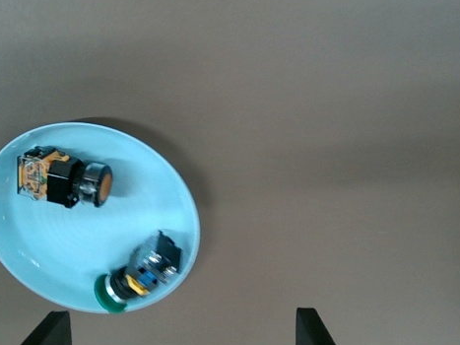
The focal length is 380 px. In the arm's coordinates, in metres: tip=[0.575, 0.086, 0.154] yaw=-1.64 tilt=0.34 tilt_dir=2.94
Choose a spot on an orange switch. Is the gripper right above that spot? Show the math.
Orange switch: pixel (64, 178)
Where the gripper would land: (205, 165)
Offset right in the picture ~ -0.106 m
Offset up in the picture ~ 0.003 m
Picture right, in the arm's axes = (cos(yaw), sin(yaw)) = (cos(-1.64), sin(-1.64)) = (-0.069, -0.998)
Picture up, in the arm's axes = (-sin(yaw), cos(yaw)) = (0.998, -0.069)
Move = offset right * picture right + offset up * picture up = -0.106 * (-0.069, -0.998) + 0.003 * (0.998, -0.069) = (0.010, 0.106) m
Target = tip + move = (0.575, 0.086) + (0.010, 0.106) = (0.585, 0.192) m
Distance to move = sqrt(0.010**2 + 0.106**2) = 0.106 m
Lined up (within 0.02 m)? 0.106 >= 0.02, so no
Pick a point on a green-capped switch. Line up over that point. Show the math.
Green-capped switch: pixel (138, 278)
Where the gripper would land: (205, 165)
Offset right in the picture ~ -0.057 m
Offset up in the picture ~ -0.087 m
Picture right, in the arm's axes = (cos(yaw), sin(yaw)) = (cos(-1.64), sin(-1.64)) = (-0.069, -0.998)
Picture up, in the arm's axes = (-sin(yaw), cos(yaw)) = (0.998, -0.069)
Move = offset right * picture right + offset up * picture up = -0.057 * (-0.069, -0.998) + (-0.087) * (0.998, -0.069) = (-0.083, 0.063) m
Target = tip + move = (0.575, 0.086) + (-0.083, 0.063) = (0.492, 0.149) m
Distance to move = sqrt((-0.083)**2 + 0.063**2) = 0.104 m
Lined up already (within 0.02 m)? 0.104 >= 0.02, so no
